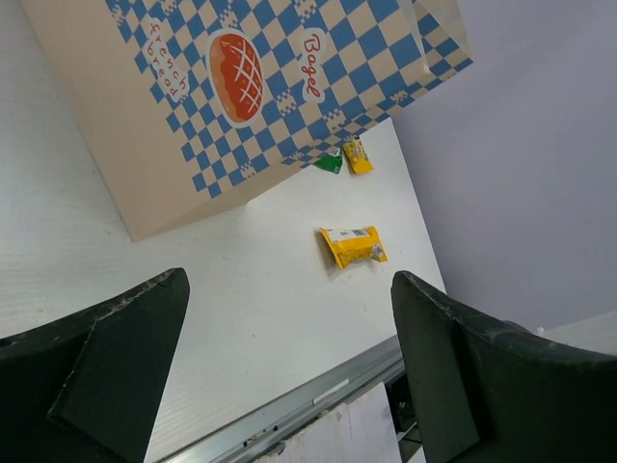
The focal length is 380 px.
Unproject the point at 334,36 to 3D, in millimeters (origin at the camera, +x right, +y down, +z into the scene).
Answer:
(17, -100, 190)

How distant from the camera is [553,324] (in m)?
0.721

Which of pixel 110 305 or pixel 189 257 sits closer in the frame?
pixel 110 305

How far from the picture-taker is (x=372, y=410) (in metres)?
0.500

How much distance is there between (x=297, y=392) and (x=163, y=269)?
203mm

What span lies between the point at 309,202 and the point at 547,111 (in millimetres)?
522

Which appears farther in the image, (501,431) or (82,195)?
(82,195)

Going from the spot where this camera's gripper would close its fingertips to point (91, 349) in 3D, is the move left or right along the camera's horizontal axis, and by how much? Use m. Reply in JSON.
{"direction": "left", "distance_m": 0.041}

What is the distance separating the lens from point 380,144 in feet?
2.523

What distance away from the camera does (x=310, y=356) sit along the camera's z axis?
453mm

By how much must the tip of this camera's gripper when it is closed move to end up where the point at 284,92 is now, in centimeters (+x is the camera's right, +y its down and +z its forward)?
(-0.4, -9.8, 6.5)

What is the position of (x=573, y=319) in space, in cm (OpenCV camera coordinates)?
(51.0, 15.9, 70.1)

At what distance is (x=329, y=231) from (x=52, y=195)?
0.339m

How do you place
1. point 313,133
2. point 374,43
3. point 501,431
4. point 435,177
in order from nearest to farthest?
point 501,431 → point 374,43 → point 313,133 → point 435,177

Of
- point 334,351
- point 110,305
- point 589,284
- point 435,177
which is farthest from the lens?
point 435,177

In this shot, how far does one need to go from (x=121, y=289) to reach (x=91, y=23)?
207mm

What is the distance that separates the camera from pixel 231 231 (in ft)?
1.380

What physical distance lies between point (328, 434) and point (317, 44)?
0.402m

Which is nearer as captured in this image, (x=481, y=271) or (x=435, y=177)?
(x=481, y=271)

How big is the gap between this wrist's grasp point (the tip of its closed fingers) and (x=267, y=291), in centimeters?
28.9

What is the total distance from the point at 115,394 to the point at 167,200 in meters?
0.221

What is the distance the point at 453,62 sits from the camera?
0.254 metres

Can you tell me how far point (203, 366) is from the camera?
1.147ft

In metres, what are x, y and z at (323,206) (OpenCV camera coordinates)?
(0.033, -0.041, 0.561)

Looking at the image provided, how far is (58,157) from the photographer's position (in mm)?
308

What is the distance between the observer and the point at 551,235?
0.717 meters

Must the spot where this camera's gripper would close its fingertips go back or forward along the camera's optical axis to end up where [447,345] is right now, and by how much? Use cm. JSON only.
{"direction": "back", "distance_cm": 5.8}
